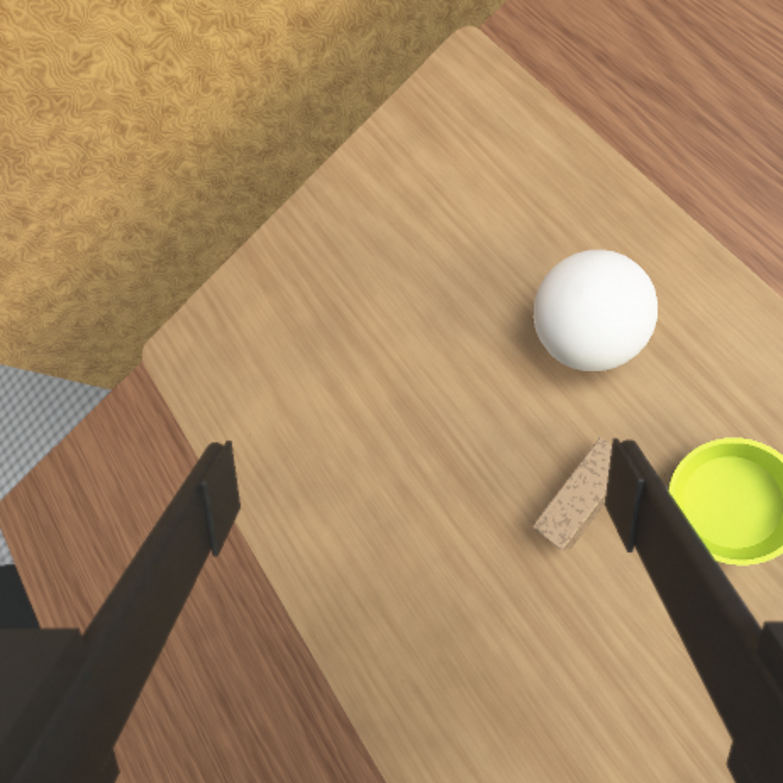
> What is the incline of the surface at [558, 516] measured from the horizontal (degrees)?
0 deg
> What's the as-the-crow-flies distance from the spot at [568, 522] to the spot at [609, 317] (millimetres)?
109 millimetres
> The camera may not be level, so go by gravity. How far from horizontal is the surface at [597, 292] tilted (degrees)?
9 deg
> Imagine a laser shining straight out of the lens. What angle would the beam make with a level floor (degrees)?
63 deg
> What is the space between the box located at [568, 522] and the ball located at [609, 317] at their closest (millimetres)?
37 millimetres
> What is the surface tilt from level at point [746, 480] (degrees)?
0 deg
